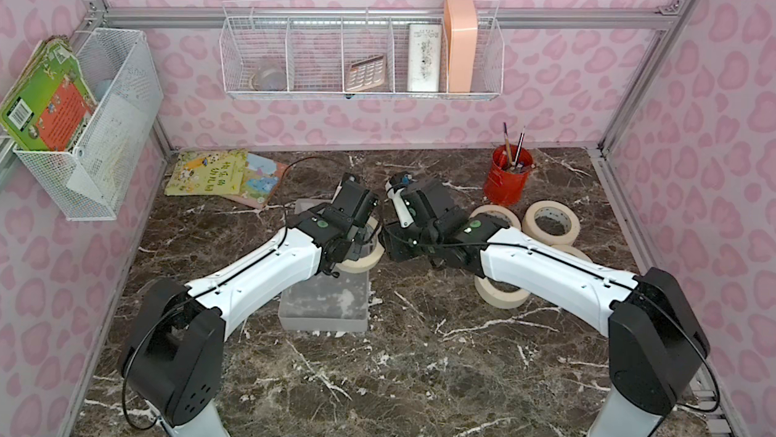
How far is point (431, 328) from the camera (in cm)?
91.8
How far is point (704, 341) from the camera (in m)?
0.492
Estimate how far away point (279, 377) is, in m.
0.860
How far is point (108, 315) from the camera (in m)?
0.993
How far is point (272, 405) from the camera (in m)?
0.827
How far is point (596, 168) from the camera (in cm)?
120.3
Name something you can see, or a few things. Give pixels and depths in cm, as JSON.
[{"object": "red metal pencil bucket", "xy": [506, 174], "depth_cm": 103.6}, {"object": "aluminium corner frame post", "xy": [602, 153], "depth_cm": 125.0}, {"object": "yellow green children's book", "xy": [223, 173], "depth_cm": 118.0}, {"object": "clear round container", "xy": [269, 78], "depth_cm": 94.4}, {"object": "white mesh side basket", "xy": [92, 181], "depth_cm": 73.8}, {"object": "pink plastic case", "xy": [460, 12], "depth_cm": 83.3}]
